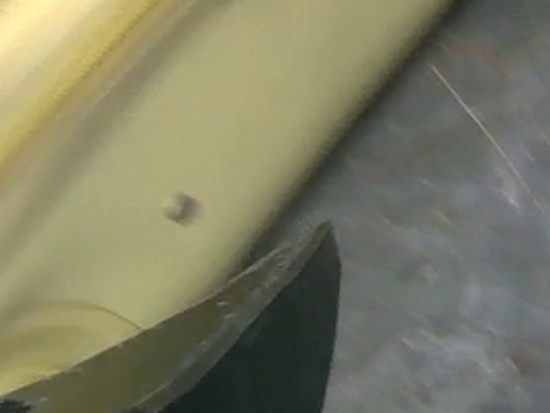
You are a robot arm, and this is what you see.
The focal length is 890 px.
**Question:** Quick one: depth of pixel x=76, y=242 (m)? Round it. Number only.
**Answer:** 0.28

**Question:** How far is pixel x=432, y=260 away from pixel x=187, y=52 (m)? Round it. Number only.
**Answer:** 0.11

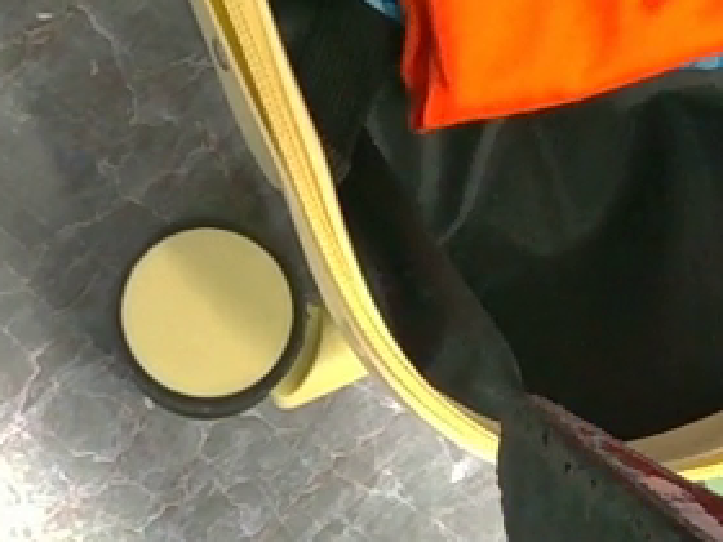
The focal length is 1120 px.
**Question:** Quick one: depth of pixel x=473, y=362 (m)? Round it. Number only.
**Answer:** 0.28

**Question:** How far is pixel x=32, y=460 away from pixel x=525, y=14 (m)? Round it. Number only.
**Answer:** 0.20

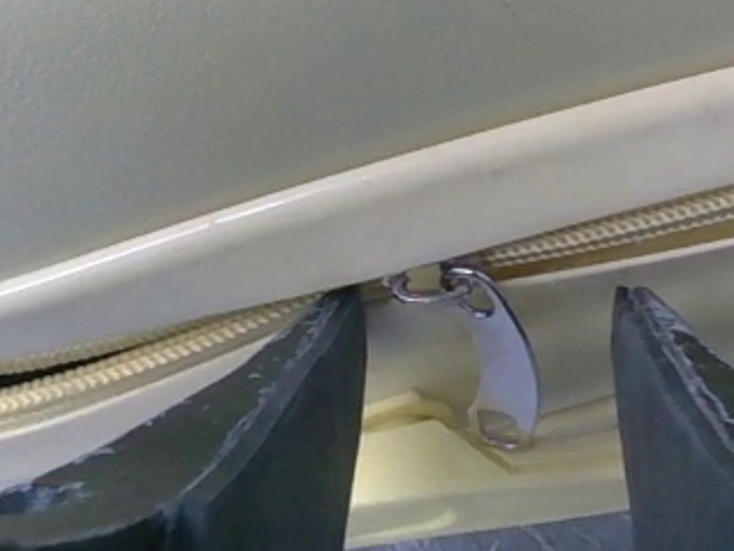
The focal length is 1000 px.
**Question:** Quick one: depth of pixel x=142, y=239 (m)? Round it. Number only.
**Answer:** 0.12

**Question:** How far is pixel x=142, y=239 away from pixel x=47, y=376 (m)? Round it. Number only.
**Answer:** 0.04

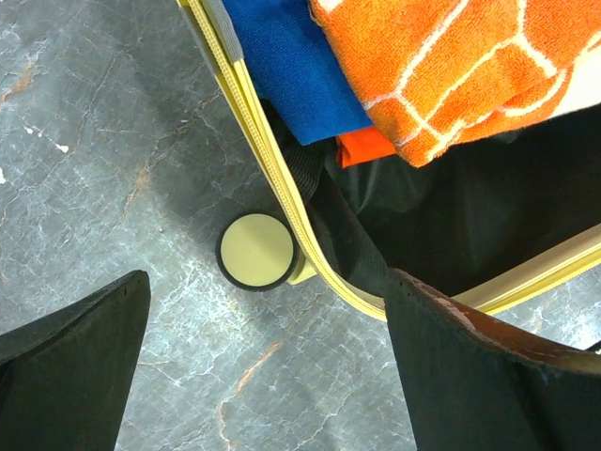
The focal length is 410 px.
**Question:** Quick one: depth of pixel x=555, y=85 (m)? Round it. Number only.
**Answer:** 0.24

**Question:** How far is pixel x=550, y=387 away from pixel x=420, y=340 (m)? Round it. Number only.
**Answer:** 0.05

